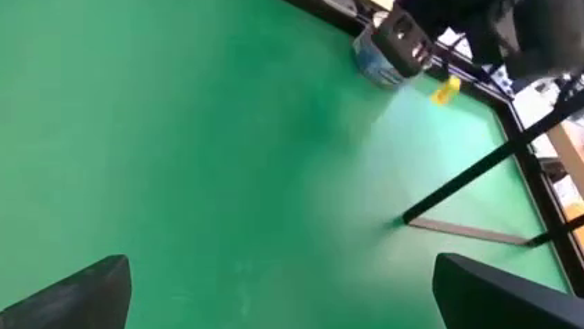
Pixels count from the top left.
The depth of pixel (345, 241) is 36 cm.
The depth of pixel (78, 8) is 34 cm.
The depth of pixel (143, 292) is 24 cm.
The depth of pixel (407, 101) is 56 cm.
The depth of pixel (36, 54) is 29 cm.
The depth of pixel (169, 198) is 29 cm.
